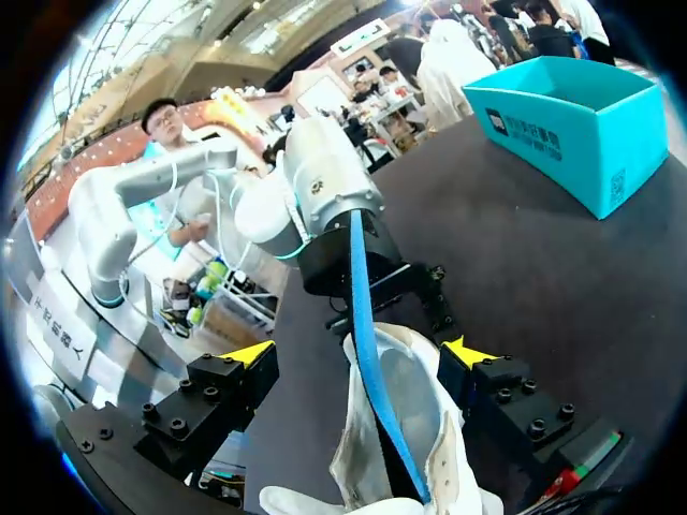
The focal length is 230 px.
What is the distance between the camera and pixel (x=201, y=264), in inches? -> About 65.9 inches.
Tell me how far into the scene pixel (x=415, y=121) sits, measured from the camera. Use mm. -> I'd say 1625 millimeters.
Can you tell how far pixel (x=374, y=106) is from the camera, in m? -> It's about 1.997 meters away.
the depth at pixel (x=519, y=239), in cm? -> 23.7 centimeters or so.
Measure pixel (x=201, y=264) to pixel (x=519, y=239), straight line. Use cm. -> roughly 216.5 centimeters
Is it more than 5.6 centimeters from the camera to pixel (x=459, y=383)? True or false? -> true
